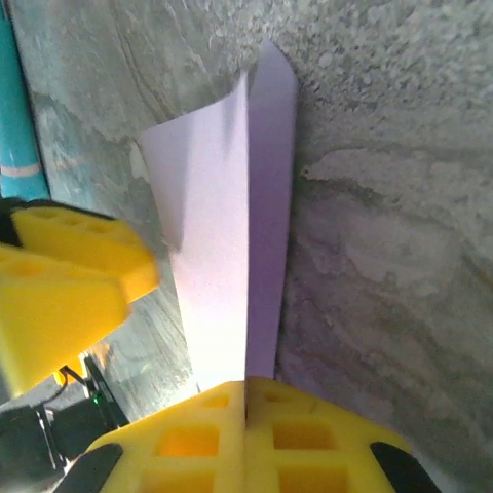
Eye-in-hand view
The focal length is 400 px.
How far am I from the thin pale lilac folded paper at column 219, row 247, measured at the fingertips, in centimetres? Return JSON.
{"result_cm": 5.0}

